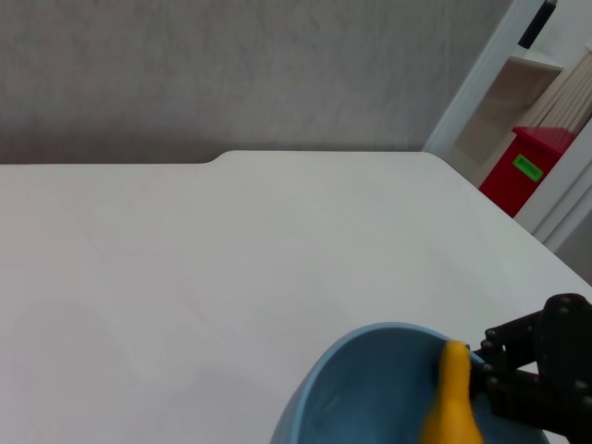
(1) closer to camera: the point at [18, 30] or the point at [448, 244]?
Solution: point at [18, 30]
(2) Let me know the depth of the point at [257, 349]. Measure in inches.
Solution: 14.6
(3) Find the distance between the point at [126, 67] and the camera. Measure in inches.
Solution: 17.7
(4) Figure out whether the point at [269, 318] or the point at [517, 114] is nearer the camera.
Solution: point at [269, 318]
